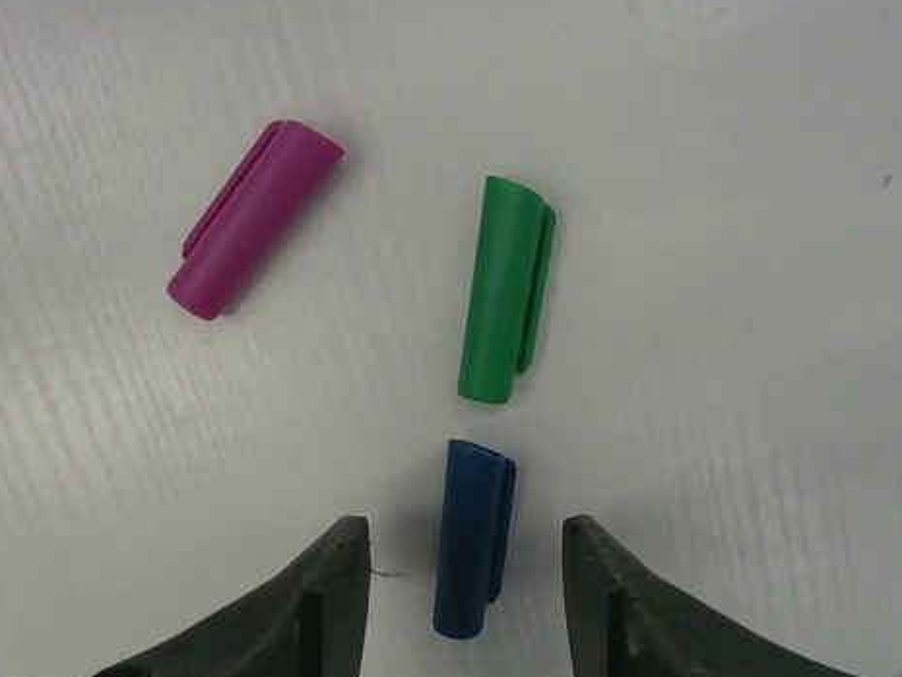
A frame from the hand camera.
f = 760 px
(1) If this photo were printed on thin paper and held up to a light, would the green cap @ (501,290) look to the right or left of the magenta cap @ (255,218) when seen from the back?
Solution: Left
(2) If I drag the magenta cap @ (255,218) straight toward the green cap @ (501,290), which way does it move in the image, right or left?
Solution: Right
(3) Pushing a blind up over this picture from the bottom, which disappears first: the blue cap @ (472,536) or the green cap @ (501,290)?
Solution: The blue cap
